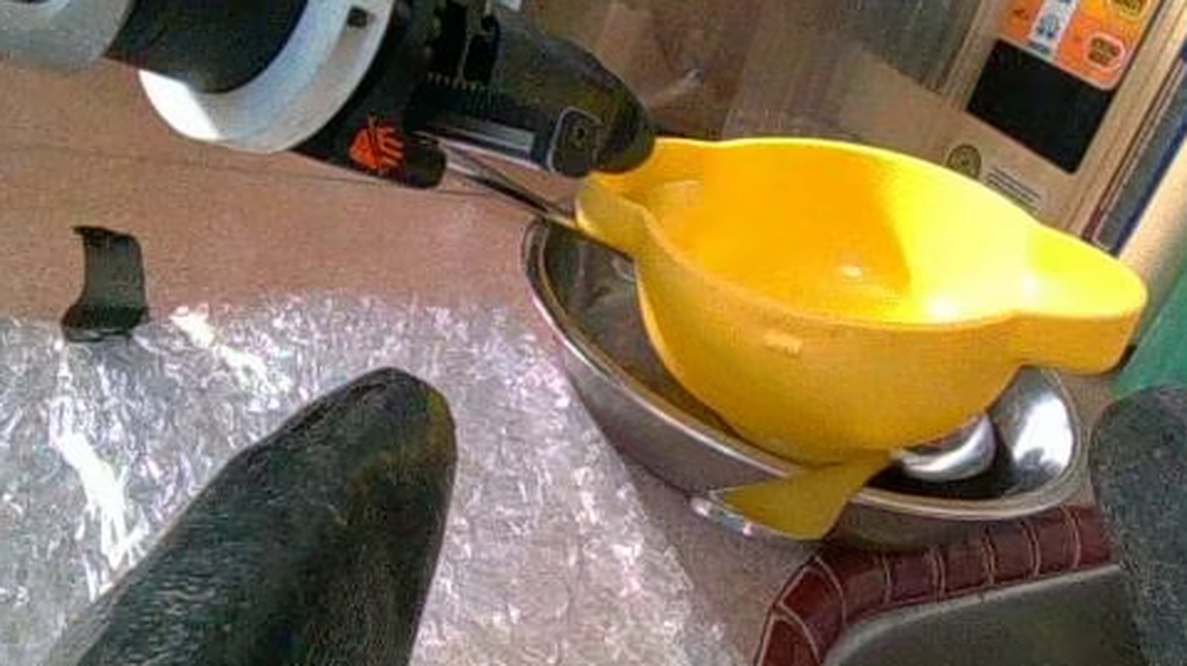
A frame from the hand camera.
[request] Compared with the yellow bowl seen at (843, 293), which side is the steel bowl seen at (657, 424) on in the image, left or right?
[reply] Left.
[request] In the displayed image, does the yellow bowl seen at (843, 293) lie down or up relative to the steel bowl seen at (657, 424)?
[reply] Up.
[request] I'm curious, is the yellow bowl seen at (843, 293) wider than 18 cm?
[reply] No.
